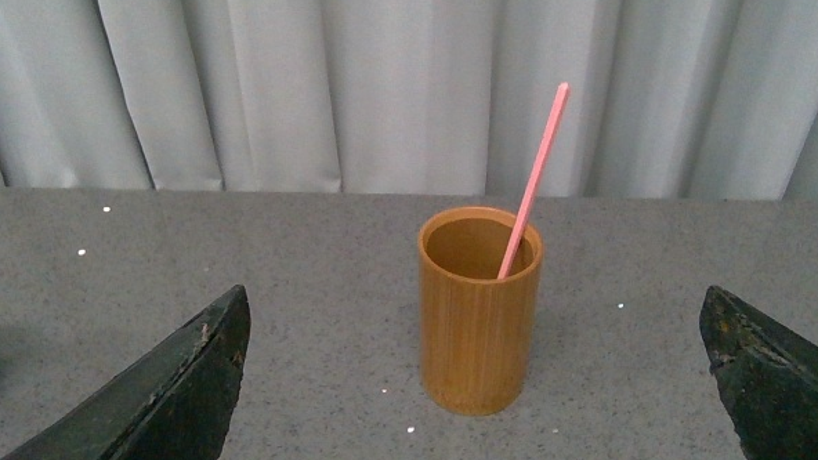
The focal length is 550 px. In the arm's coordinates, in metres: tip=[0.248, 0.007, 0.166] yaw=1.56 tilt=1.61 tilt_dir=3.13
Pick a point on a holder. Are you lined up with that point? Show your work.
Holder: at (478, 323)
Going straight down, the gripper lands: below the picture
Offset right in the picture ≈ 0.024 m
Offset up in the picture ≈ 0.186 m
Picture right, in the arm's axes = (cos(yaw), sin(yaw)) = (cos(1.56), sin(1.56)) = (0.011, 1.000)
Picture up, in the arm's axes = (-sin(yaw), cos(yaw)) = (-1.000, 0.011)
Move = offset right × picture right + offset up × picture up = 0.024 × (0.011, 1.000) + 0.186 × (-1.000, 0.011) = (-0.186, 0.026) m
Goal = tip + move = (0.248, 0.007) + (-0.186, 0.026) = (0.062, 0.033) m
Length of the move = √((-0.186)² + 0.026²) = 0.188 m
Lined up (within 0.02 m)? 0.188 ≥ 0.02, so no
